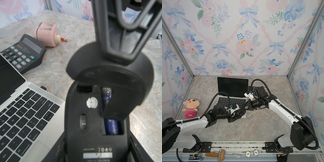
[request] Would you say the black calculator located at (25, 54) or the black mouse located at (92, 133) is farther from the camera?
[reply] The black calculator.
[request] Which is farther out, the wireless mouse receiver located at (43, 88) or the spot at (36, 116)?
[reply] The wireless mouse receiver located at (43, 88).
[request] The spot at (15, 89) is how far from the camera?
[reply] 265 millimeters.
[request] I want to know how far the spot at (51, 122) is from the camera.
[reply] 207 millimeters.
[request] farther from camera: the spot at (76, 88) than the spot at (1, 9)? Write 1 for yes and 0 for no.
[reply] 0
[request] Check whether the distance from the camera to the spot at (16, 30) exceeds 300 millimeters. Write 1 for yes and 0 for no.
[reply] 1
